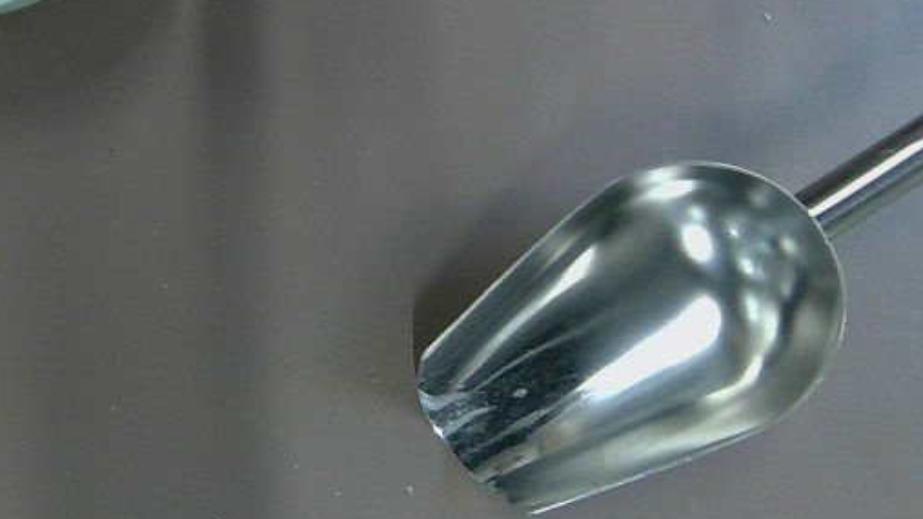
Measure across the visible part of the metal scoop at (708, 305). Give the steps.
Physical span ~ 9.6 cm
Endpoints: (654, 170), (758, 430)
Span in the image = sqrt((758 - 654)**2 + (430 - 170)**2) = 280 px
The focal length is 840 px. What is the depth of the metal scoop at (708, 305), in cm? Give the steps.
Distance = focal length * physical span / span in the image = 840 * 9.6 / 280 = 28.8 cm
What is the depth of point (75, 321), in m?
0.315
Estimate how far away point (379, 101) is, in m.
0.318
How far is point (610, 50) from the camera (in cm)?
32.0
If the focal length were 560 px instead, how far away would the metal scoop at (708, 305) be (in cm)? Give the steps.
Distance = focal length * physical span / span in the image = 560 * 9.6 / 280 = 19.2 cm
